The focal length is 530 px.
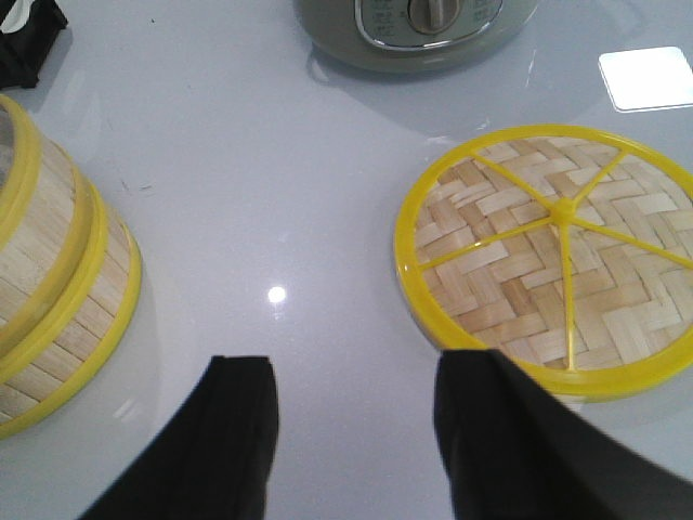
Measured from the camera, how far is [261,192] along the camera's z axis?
45.8cm

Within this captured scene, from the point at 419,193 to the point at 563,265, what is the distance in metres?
0.118

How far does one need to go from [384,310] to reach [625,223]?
0.169 m

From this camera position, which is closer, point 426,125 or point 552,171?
point 552,171

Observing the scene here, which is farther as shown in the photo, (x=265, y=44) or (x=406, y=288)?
(x=265, y=44)

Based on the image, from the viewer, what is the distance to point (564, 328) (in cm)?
32.4

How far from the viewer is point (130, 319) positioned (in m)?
0.403

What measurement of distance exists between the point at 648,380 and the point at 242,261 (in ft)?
0.938

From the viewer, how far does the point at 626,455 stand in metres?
0.070

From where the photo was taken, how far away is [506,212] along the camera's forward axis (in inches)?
14.46

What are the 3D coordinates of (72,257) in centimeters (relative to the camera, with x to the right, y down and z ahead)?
(-17.3, 0.6, 34.4)

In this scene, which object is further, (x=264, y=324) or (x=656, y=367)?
(x=264, y=324)

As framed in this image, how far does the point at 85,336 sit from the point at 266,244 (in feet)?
0.473

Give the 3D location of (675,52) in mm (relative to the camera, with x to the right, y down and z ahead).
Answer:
(299, -175, 484)

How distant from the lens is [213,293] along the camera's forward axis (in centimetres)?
40.8

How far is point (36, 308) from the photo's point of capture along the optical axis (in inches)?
12.76

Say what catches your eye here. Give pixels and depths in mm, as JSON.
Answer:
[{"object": "woven lid", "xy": [552, 255], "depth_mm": 343}]

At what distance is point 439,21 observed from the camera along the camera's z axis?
0.432 metres
